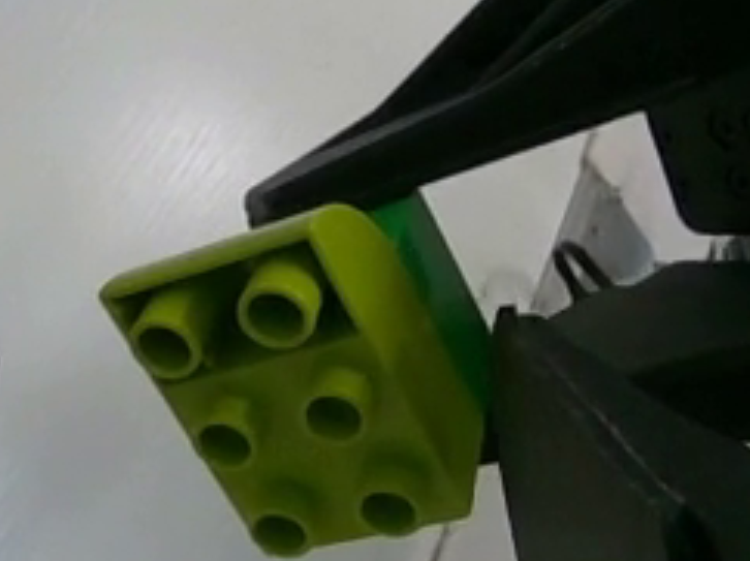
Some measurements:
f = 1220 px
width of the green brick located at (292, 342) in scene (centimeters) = 4
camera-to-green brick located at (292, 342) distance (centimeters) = 15
